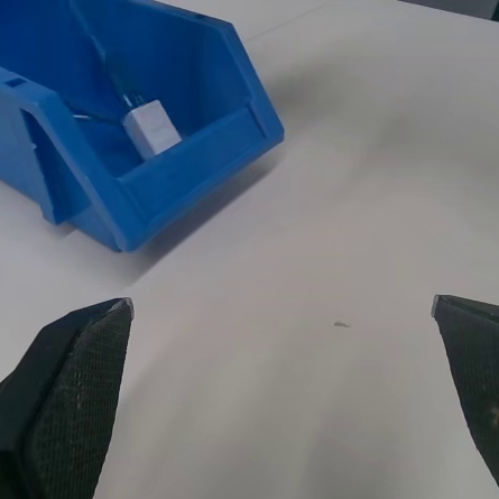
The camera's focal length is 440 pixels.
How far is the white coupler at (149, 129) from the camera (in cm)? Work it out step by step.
True size ≈ 2.4 cm
Opposite edges: (131, 140), (169, 118)
Size in pixels = √((169 - 131)² + (140 - 118)²) = 44 px
Distance = focal length · true size / size in pixels = 440 · 2.4 / 44 = 24.0 cm
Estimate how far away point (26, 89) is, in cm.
16.8
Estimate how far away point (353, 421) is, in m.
0.16
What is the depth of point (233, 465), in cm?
14.8
